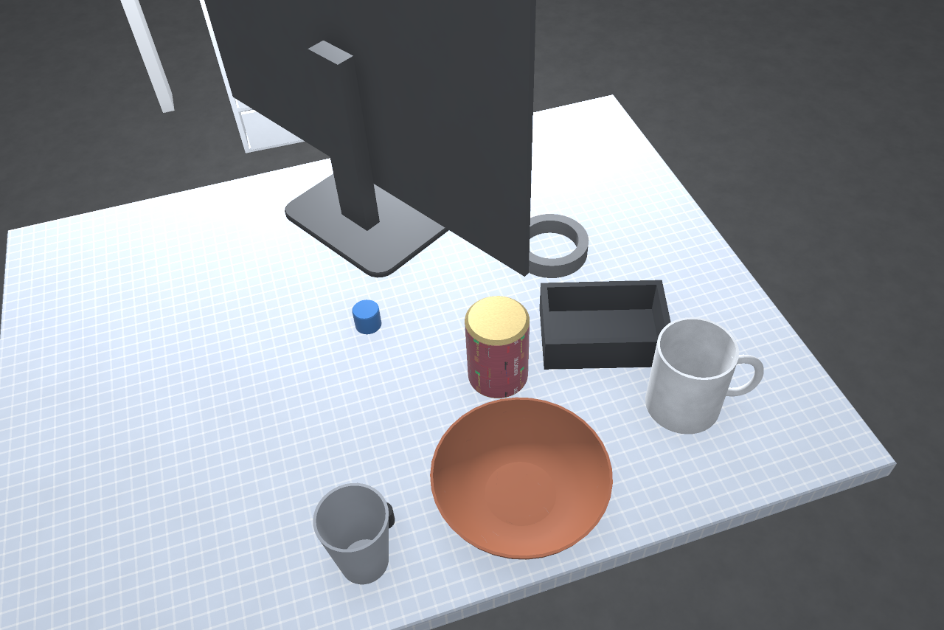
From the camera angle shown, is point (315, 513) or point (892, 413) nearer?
point (315, 513)

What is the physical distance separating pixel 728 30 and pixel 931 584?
2060mm

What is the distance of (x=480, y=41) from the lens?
2.692ft

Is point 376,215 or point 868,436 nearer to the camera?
point 868,436

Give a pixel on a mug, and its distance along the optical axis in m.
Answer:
(695, 358), 0.976 m

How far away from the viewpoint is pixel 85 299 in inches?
44.30

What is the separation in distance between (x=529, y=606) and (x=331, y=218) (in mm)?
884

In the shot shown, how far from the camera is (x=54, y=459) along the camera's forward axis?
3.145ft

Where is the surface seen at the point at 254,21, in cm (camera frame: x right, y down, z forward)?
(-29.2, -39.5, 110.7)

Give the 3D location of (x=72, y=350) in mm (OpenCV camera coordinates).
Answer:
(-518, 45, 1066)

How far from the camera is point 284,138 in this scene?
101.42 inches

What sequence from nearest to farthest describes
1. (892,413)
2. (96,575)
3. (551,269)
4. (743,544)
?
(96,575)
(551,269)
(743,544)
(892,413)

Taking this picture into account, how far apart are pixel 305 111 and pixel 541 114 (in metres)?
0.41

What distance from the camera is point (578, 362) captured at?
1010 millimetres

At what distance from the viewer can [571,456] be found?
3.019 feet

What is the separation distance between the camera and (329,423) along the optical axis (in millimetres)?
979

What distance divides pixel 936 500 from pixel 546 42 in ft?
6.46

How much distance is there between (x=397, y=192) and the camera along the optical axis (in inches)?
43.71

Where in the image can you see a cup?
[353, 528]
